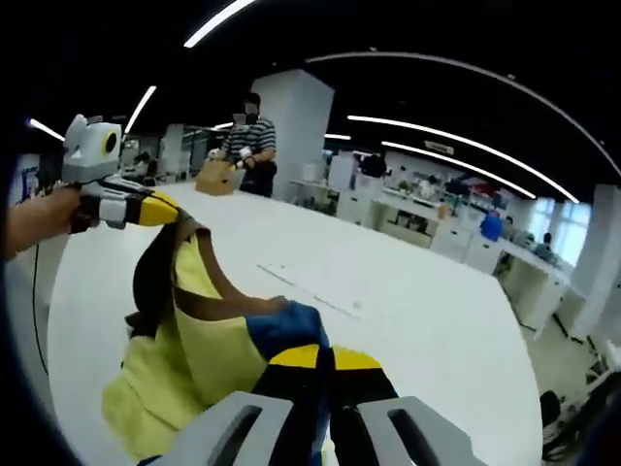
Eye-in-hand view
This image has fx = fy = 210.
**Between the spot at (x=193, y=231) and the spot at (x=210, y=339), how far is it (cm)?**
approximately 10.6 cm

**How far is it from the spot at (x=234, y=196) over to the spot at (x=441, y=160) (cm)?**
approximately 582.8 cm

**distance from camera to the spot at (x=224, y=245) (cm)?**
approximately 55.5 cm

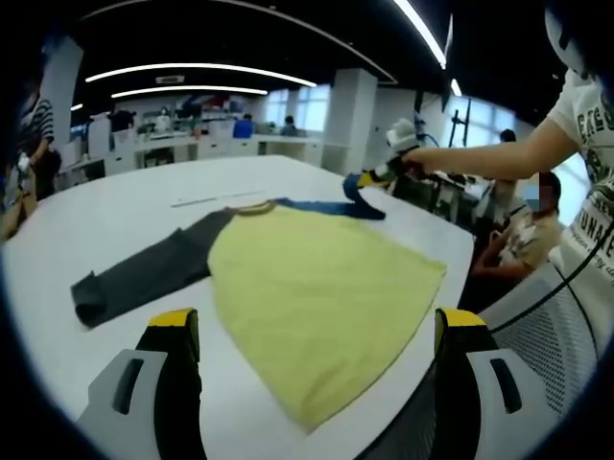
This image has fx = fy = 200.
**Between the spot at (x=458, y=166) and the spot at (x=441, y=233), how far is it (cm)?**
approximately 24.4 cm

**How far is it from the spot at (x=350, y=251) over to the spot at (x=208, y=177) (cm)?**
approximately 58.5 cm

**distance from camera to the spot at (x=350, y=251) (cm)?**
approximately 36.6 cm

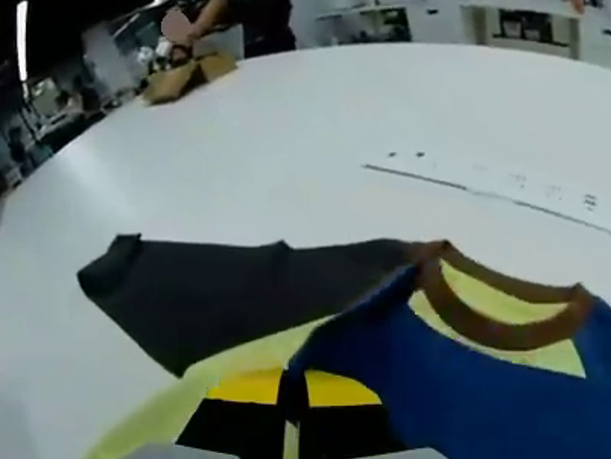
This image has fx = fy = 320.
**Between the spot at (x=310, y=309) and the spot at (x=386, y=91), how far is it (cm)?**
approximately 43.3 cm

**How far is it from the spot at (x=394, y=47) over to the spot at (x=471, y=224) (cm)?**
approximately 70.4 cm

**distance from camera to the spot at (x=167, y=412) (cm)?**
approximately 19.1 cm

